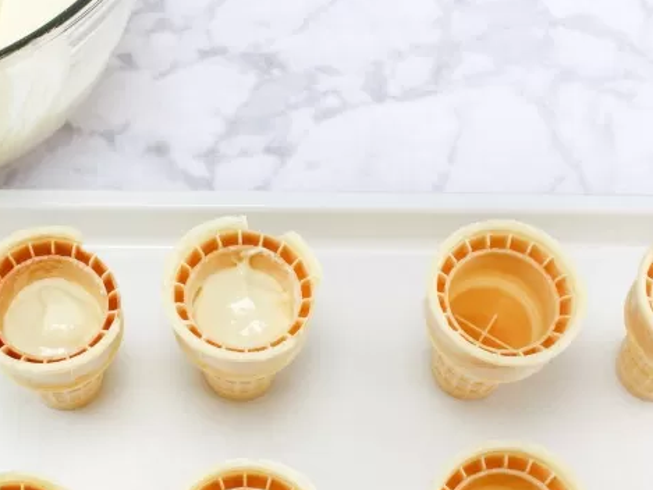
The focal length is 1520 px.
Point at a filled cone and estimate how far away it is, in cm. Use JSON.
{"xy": [240, 302], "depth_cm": 50.0}
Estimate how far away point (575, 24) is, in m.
0.600
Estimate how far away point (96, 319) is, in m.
0.501
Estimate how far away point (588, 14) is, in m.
0.602
